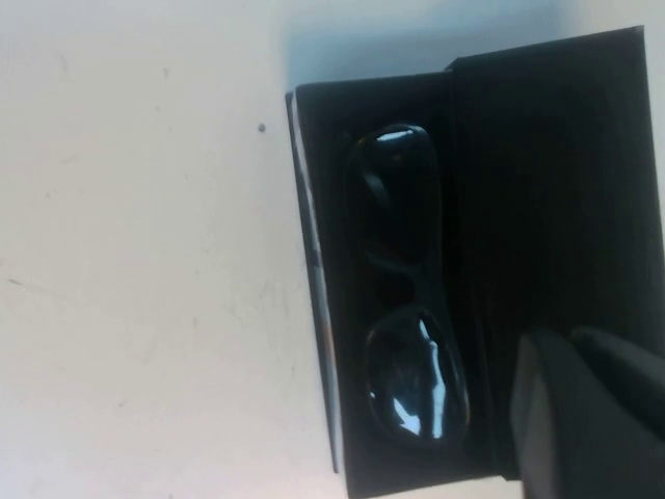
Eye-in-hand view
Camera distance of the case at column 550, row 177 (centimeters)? Roughly 24.0 cm
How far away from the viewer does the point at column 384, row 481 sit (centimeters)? Roughly 25.0 cm
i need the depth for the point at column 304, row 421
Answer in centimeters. Roughly 27.8 cm
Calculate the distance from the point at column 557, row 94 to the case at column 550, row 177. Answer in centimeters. Roughly 3.1 cm
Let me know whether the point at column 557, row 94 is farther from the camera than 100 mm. Yes
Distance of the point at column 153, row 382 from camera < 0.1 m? No
